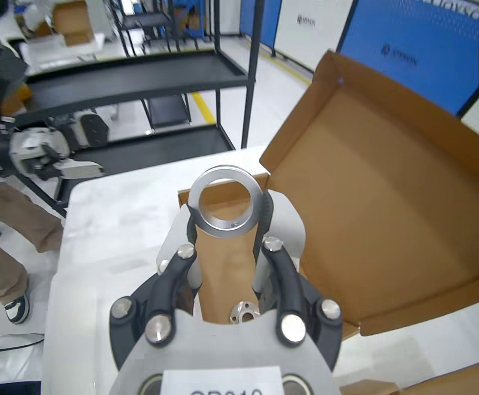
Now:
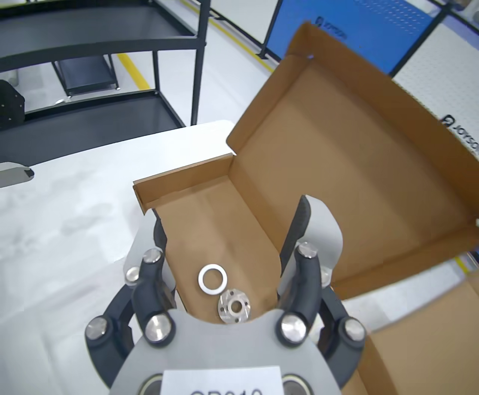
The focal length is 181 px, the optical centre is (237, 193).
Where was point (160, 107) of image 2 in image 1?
[219, 137]
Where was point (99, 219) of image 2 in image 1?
[148, 218]
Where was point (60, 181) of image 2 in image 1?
[128, 185]
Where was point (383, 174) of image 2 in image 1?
[423, 194]
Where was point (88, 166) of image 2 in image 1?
[150, 176]
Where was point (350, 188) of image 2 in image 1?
[384, 210]
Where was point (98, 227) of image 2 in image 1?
[146, 224]
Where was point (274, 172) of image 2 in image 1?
[304, 192]
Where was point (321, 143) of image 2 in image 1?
[352, 162]
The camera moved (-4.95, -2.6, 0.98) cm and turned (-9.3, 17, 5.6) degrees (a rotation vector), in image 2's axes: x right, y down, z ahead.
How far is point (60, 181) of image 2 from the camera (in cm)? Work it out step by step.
Match in image 1: (128, 185)
Lens distortion: too large to triangulate
Estimated depth: about 31.9 cm
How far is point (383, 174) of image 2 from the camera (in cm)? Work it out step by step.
Match in image 1: (423, 194)
Lens distortion: too large to triangulate
Estimated depth: about 22.6 cm
